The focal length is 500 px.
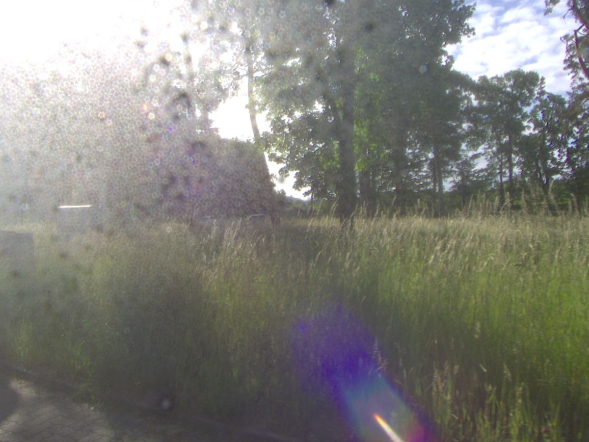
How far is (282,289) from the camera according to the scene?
4.24m

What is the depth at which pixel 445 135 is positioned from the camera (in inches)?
1693

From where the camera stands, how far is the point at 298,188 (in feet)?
67.5

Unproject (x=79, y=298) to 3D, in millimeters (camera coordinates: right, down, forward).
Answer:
(-2192, 758, 4886)

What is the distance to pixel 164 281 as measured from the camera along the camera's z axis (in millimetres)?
4962

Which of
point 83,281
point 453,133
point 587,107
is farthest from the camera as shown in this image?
point 587,107

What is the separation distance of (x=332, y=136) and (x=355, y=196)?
229 centimetres

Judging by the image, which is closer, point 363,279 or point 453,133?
point 363,279

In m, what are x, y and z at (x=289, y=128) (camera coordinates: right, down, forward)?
(-0.24, -3.40, 19.17)

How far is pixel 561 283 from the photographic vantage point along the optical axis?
11.6 ft

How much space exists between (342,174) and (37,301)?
14375 millimetres

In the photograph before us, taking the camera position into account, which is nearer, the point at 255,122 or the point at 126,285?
the point at 126,285

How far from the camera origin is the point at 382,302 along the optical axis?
4.52m

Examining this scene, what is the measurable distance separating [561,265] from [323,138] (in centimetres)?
1646

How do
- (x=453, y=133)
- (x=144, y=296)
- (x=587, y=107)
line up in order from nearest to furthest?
(x=144, y=296), (x=453, y=133), (x=587, y=107)

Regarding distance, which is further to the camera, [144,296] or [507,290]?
[144,296]

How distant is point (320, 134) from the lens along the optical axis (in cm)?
1789

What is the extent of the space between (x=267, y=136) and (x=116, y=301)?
1502 centimetres

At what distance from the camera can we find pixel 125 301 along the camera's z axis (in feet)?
15.1

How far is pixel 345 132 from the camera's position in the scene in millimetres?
18621

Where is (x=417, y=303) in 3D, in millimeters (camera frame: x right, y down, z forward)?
(1073, 700, 4565)

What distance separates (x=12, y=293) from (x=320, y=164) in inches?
611

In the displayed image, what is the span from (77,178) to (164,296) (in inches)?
2047
